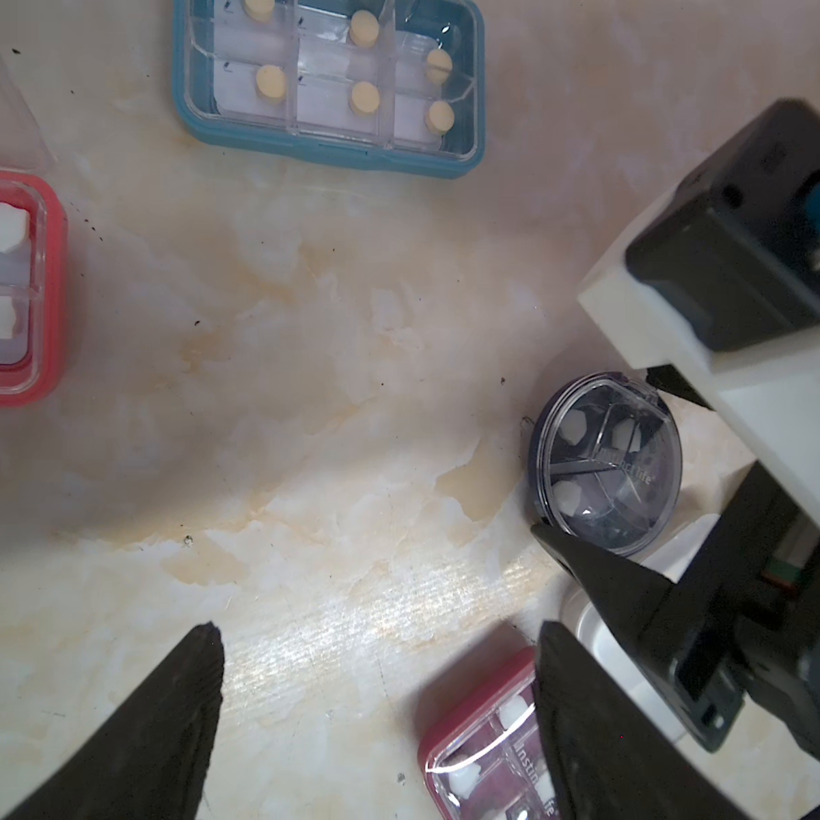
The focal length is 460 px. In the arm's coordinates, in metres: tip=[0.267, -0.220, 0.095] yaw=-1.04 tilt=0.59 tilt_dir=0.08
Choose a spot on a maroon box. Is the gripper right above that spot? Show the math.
Maroon box: at (479, 739)
Going straight down, the gripper lands at: (308, 553)
Offset right in the picture ≈ 0.064 m
Offset up in the picture ≈ -0.067 m
Picture right, in the arm's axes = (cos(yaw), sin(yaw)) = (cos(-1.04), sin(-1.04)) = (0.506, -0.862)
Picture up, in the arm's axes = (-sin(yaw), cos(yaw)) = (0.862, 0.506)
Move = offset right × picture right + offset up × picture up = 0.064 × (0.506, -0.862) + (-0.067) × (0.862, 0.506) = (-0.025, -0.089) m
New position = tip + move = (0.267, -0.220) + (-0.025, -0.089) = (0.242, -0.309) m
Length of the move = √((-0.025)² + (-0.089)²) = 0.092 m
Lined up (within 0.02 m)? 0.092 ≥ 0.02, so no
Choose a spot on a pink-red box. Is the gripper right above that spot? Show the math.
Pink-red box: at (44, 283)
Going straight down, the gripper lands at: (308, 553)
Offset right in the picture ≈ -0.083 m
Offset up in the picture ≈ 0.086 m
Picture right, in the arm's axes = (cos(yaw), sin(yaw)) = (cos(-1.04), sin(-1.04)) = (0.506, -0.862)
Picture up, in the arm's axes = (-sin(yaw), cos(yaw)) = (0.862, 0.506)
Move = offset right × picture right + offset up × picture up = -0.083 × (0.506, -0.862) + 0.086 × (0.862, 0.506) = (0.032, 0.115) m
New position = tip + move = (0.267, -0.220) + (0.032, 0.115) = (0.299, -0.105) m
Length of the move = √(0.032² + 0.115²) = 0.119 m
Lined up (within 0.02 m)? 0.119 ≥ 0.02, so no
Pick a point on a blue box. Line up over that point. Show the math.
Blue box: at (329, 78)
Going straight down, the gripper lands at: (308, 553)
Offset right in the picture ≈ 0.007 m
Offset up in the picture ≈ 0.171 m
Picture right, in the arm's axes = (cos(yaw), sin(yaw)) = (cos(-1.04), sin(-1.04)) = (0.506, -0.862)
Picture up, in the arm's axes = (-sin(yaw), cos(yaw)) = (0.862, 0.506)
Move = offset right × picture right + offset up × picture up = 0.007 × (0.506, -0.862) + 0.171 × (0.862, 0.506) = (0.151, 0.080) m
New position = tip + move = (0.267, -0.220) + (0.151, 0.080) = (0.418, -0.140) m
Length of the move = √(0.151² + 0.080²) = 0.171 m
Lined up before the move (within 0.02 m)? 0.171 ≥ 0.02, so no
